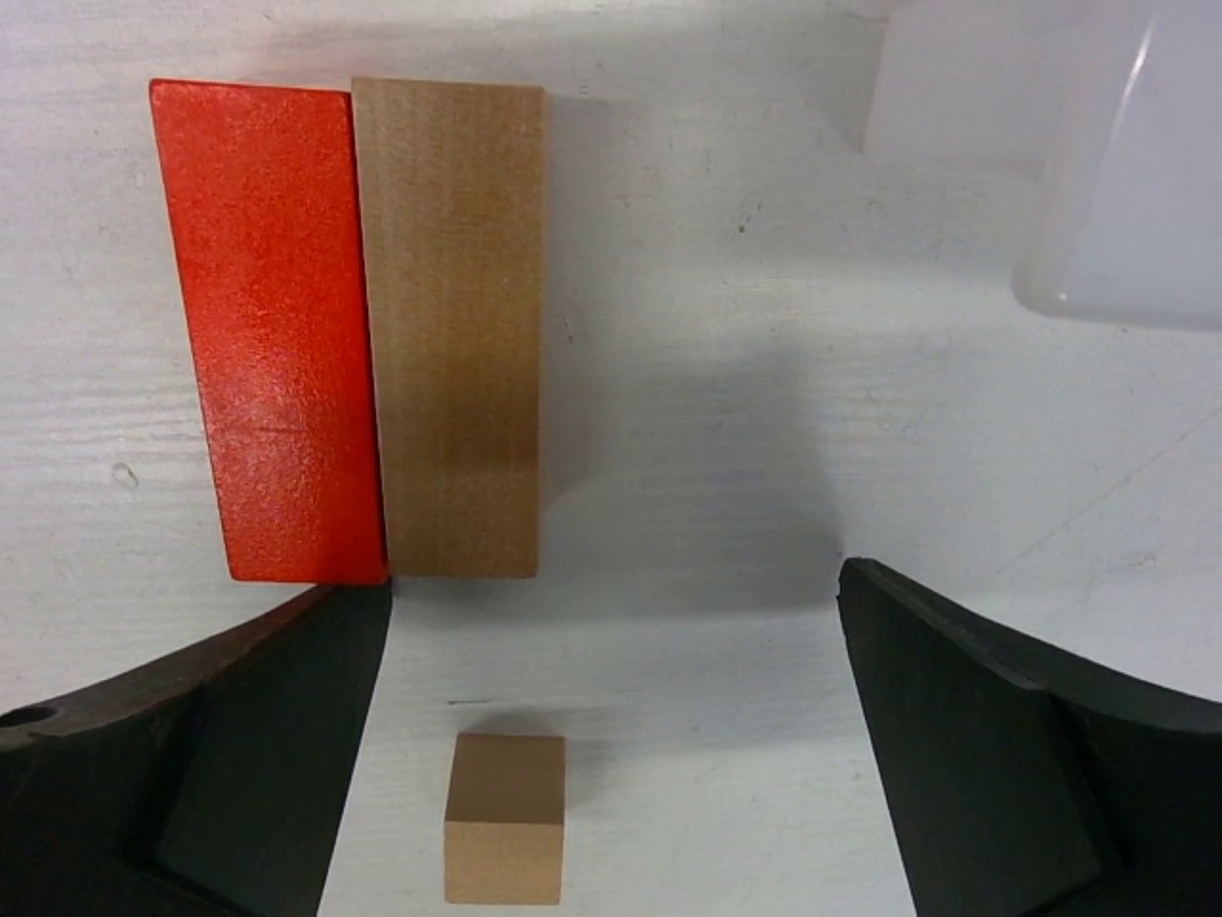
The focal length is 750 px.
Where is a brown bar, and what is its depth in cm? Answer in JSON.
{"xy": [451, 323], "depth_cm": 10.7}
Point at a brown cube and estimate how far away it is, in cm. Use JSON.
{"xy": [505, 816], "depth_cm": 15.1}
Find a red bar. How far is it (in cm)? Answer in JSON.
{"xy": [272, 323], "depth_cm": 10.5}
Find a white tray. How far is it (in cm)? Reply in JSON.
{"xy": [1146, 172], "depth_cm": 5.2}
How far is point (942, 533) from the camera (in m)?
0.155
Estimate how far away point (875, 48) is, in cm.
11.7
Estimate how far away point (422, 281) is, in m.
0.104
